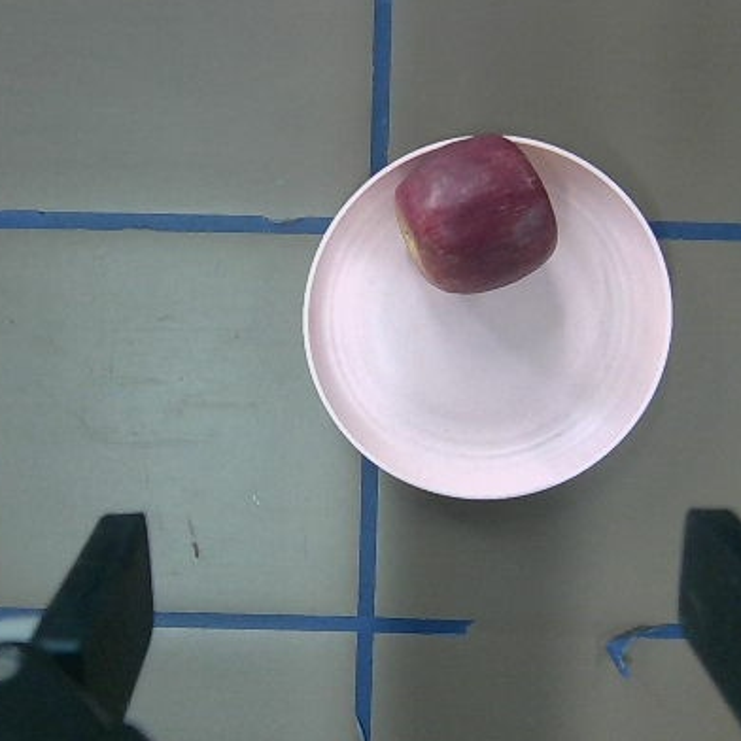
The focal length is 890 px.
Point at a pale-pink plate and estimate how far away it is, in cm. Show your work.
Pixel: (492, 394)
Endpoints: (305, 318), (672, 318)
Span in the image = 672 − 305 = 367 px
Real span ≈ 19.7 cm
Distance = focal length × real span / span in the image = 890 × 19.7 / 367 = 47.8 cm
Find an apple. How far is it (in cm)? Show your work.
Pixel: (475, 210)
Endpoints: (448, 144), (501, 285)
Span in the image = √((501 − 448)² + (285 − 144)²) = 151 px
Real span ≈ 7.4 cm
Distance = focal length × real span / span in the image = 890 × 7.4 / 151 = 43.6 cm
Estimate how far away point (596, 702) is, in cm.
53.4
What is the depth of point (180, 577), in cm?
52.7
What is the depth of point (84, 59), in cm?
48.5
